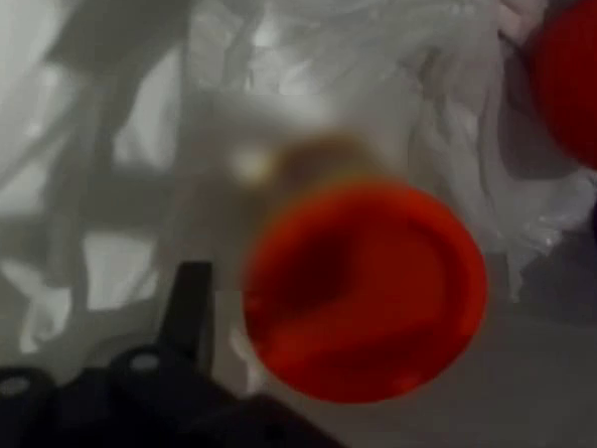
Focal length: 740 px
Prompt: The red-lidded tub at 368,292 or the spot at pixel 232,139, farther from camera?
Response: spot at pixel 232,139

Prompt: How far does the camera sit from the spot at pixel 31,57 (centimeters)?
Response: 17.3

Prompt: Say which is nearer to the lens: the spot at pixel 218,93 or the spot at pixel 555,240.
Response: spot at pixel 218,93

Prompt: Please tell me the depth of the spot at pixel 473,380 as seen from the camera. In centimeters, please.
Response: 24.1

